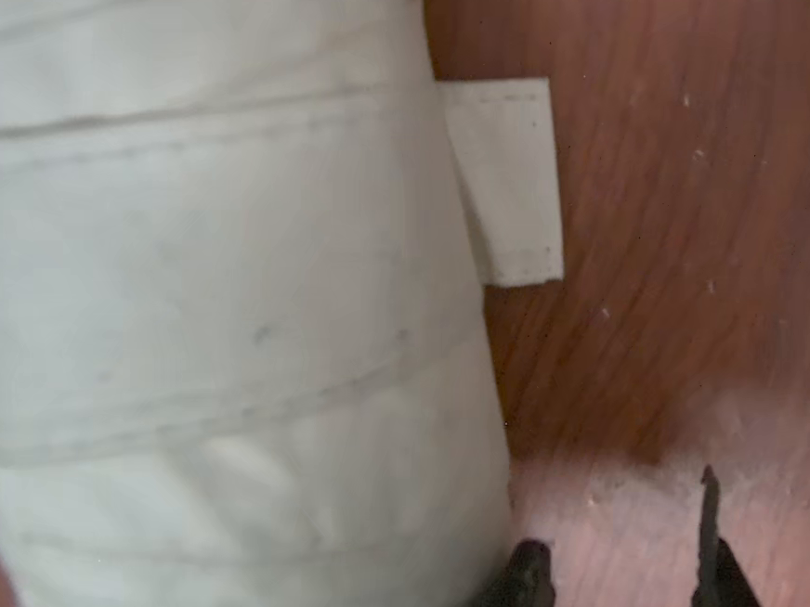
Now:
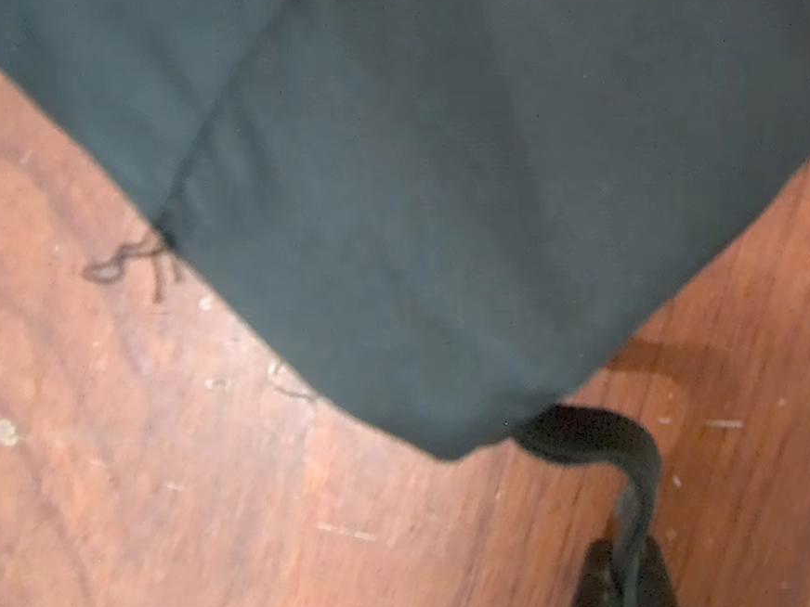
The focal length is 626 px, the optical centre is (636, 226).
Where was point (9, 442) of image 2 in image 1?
out of view
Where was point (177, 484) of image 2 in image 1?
out of view
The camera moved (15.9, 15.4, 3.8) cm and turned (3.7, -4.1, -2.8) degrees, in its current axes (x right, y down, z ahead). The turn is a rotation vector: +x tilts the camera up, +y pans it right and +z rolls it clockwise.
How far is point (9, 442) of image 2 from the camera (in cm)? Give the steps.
In image 1: out of view, so can't triangulate
Estimated depth ≈ 9.7 cm
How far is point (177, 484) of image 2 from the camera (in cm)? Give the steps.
In image 1: out of view, so can't triangulate
Estimated depth ≈ 9.7 cm
